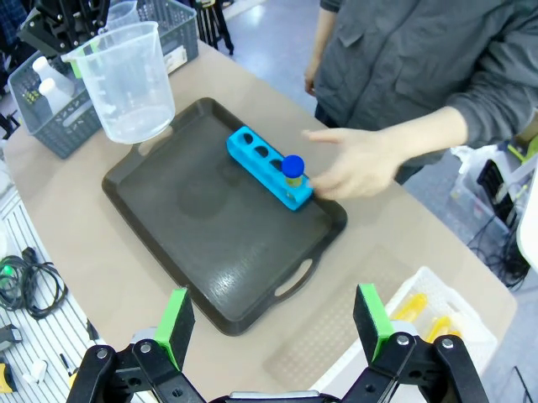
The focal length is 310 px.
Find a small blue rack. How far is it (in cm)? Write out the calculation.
Pixel: (249, 149)
Edges: (233, 134), (306, 200)
Size in the image = sqrt((306 - 233)**2 + (200 - 134)**2) = 98 px
Real size ~ 17.3 cm
Distance = focal length * real size / size in the image = 310 * 17.3 / 98 = 54.7 cm
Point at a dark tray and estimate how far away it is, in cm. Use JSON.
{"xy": [227, 239], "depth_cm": 51.5}
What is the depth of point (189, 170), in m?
0.563
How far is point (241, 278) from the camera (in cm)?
49.2
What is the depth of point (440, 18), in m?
0.366
